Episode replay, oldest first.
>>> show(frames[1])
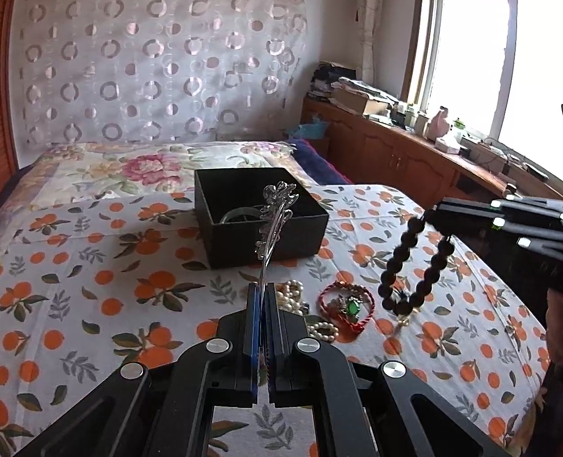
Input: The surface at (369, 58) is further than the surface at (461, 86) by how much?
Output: Roughly 0.43 metres.
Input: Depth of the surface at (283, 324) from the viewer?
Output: It's about 0.09 metres away.
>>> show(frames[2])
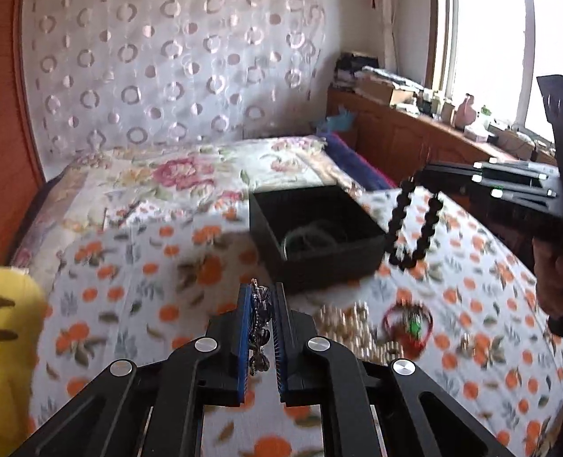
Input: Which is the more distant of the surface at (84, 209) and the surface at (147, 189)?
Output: The surface at (147, 189) is deeper.
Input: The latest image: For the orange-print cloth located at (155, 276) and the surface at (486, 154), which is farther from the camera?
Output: I think the surface at (486, 154).
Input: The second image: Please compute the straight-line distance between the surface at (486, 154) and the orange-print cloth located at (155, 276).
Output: Around 1.46 metres, point to point.
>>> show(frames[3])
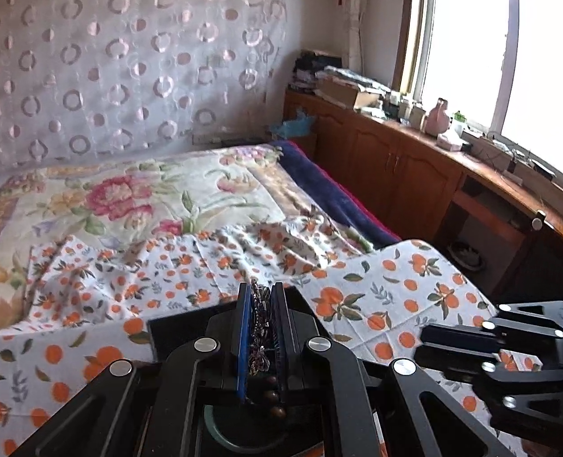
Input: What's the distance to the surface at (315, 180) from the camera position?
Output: I'd say 1.15 metres.
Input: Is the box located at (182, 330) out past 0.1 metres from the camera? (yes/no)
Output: Yes
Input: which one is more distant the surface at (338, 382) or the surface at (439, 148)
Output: The surface at (439, 148) is deeper.
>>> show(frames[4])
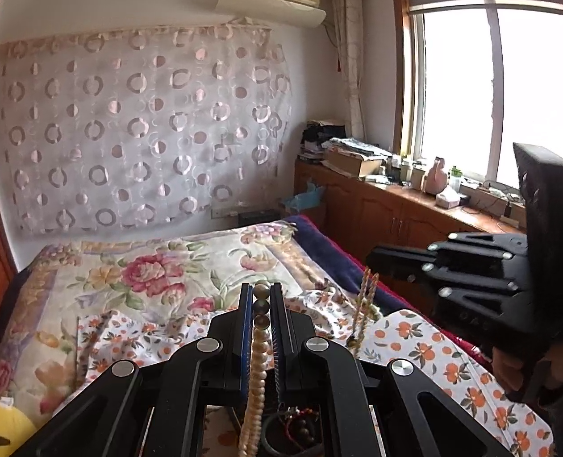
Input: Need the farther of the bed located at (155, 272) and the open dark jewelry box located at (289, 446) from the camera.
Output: The bed is further.
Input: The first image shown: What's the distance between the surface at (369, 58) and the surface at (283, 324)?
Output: Around 2.38 metres, point to point.
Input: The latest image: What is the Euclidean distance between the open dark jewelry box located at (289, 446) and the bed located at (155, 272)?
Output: Roughly 0.96 metres.
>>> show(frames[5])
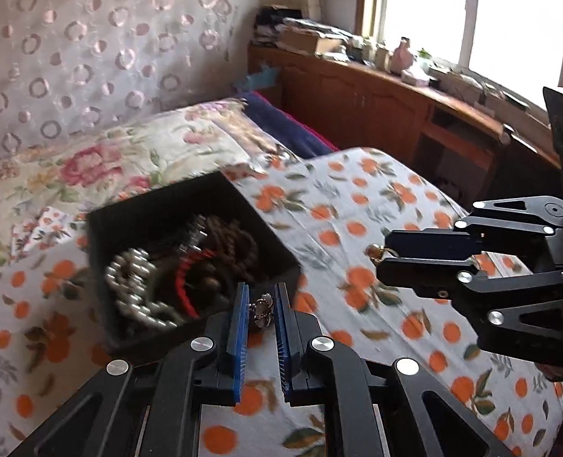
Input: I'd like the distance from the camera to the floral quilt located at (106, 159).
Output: 0.84 metres from the camera.
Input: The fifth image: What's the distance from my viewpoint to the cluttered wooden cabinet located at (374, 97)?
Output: 1.27 metres or so.
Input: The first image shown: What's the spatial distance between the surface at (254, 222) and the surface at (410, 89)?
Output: Estimated: 2.07 metres.
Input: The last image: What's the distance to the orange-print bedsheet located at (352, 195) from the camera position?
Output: Roughly 0.32 metres.
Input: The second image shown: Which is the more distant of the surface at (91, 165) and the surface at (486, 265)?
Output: Looks like the surface at (91, 165).
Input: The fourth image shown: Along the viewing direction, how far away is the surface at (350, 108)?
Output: 2.02 metres from the camera.
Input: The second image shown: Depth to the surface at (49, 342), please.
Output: 0.19 metres, roughly.
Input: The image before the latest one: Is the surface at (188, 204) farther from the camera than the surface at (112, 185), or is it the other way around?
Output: That's the surface at (188, 204).
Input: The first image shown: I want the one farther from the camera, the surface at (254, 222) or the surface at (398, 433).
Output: The surface at (254, 222) is more distant.
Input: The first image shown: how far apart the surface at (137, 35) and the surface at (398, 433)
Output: roughly 2.19 metres
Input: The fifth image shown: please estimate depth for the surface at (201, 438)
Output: It's roughly 0.13 metres from the lens.
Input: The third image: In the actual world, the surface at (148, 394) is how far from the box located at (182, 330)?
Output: About 0.14 metres apart.
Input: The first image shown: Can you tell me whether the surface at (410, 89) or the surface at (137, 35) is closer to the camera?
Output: the surface at (137, 35)
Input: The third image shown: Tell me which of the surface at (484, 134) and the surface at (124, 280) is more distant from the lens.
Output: I think the surface at (484, 134).
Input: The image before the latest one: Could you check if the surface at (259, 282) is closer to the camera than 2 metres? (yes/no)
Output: Yes
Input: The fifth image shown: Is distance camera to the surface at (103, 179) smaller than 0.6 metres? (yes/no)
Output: No
